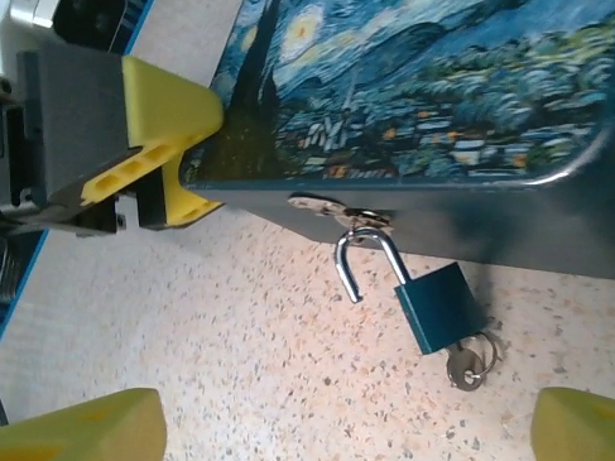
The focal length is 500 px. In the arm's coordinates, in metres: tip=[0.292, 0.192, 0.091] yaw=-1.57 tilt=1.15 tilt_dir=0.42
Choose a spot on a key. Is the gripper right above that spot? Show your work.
Key: pixel (472, 361)
Going straight down, the gripper lands at: (532, 449)
Offset right in the picture ≈ -0.015 m
Offset up in the picture ≈ 0.029 m
Picture right, in the arm's axes = (cos(yaw), sin(yaw)) = (cos(-1.57), sin(-1.57)) = (0.001, -1.000)
Picture up, in the arm's axes = (-sin(yaw), cos(yaw)) = (1.000, 0.001)
Move = offset right × picture right + offset up × picture up = -0.015 × (0.001, -1.000) + 0.029 × (1.000, 0.001) = (0.029, 0.015) m
Target = tip + move = (0.292, 0.192) + (0.029, 0.015) = (0.321, 0.207) m
Distance to move = √(0.029² + 0.015²) = 0.033 m
Lined up (within 0.02 m)? 0.033 ≥ 0.02, so no
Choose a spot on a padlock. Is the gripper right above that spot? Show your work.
Padlock: pixel (437, 310)
Going straight down, the gripper lands at: (532, 449)
Offset right in the picture ≈ -0.014 m
Offset up in the picture ≈ 0.040 m
Picture right, in the arm's axes = (cos(yaw), sin(yaw)) = (cos(-1.57), sin(-1.57)) = (0.001, -1.000)
Picture up, in the arm's axes = (-sin(yaw), cos(yaw)) = (1.000, 0.001)
Move = offset right × picture right + offset up × picture up = -0.014 × (0.001, -1.000) + 0.040 × (1.000, 0.001) = (0.040, 0.014) m
Target = tip + move = (0.292, 0.192) + (0.040, 0.014) = (0.332, 0.206) m
Distance to move = √(0.040² + 0.014²) = 0.042 m
Lined up (within 0.02 m)? 0.042 ≥ 0.02, so no
